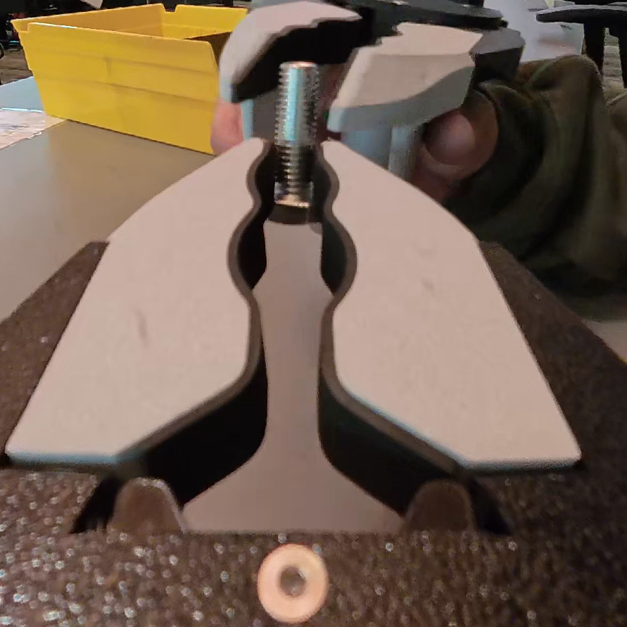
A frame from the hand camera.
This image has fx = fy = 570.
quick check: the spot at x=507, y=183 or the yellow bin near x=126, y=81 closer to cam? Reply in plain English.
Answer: That would be the spot at x=507, y=183.
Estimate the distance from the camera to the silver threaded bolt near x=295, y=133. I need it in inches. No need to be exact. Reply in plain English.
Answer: 5 inches from the camera.
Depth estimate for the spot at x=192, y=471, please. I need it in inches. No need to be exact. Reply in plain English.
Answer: The depth is 3 inches.
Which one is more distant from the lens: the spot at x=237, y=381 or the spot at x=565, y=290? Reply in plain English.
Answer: The farther one is the spot at x=565, y=290.
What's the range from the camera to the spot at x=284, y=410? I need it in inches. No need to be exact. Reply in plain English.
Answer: 10 inches or so.
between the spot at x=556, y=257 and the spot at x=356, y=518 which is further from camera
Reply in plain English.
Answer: The spot at x=556, y=257, by depth.
